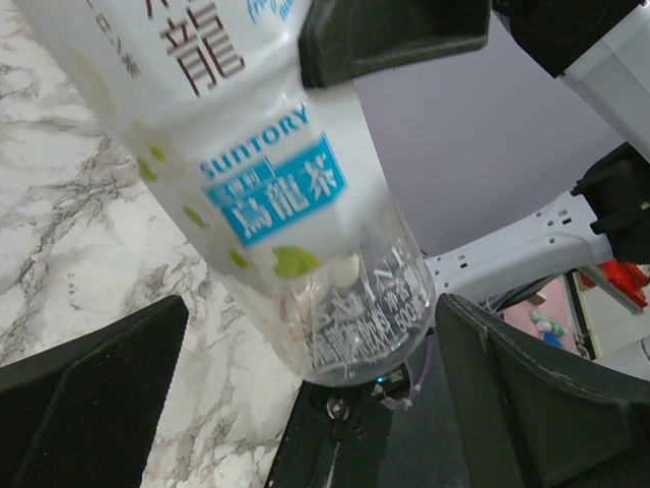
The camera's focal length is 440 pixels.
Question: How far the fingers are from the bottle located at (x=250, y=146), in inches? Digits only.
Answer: 2.6

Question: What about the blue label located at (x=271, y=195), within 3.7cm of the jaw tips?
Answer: no

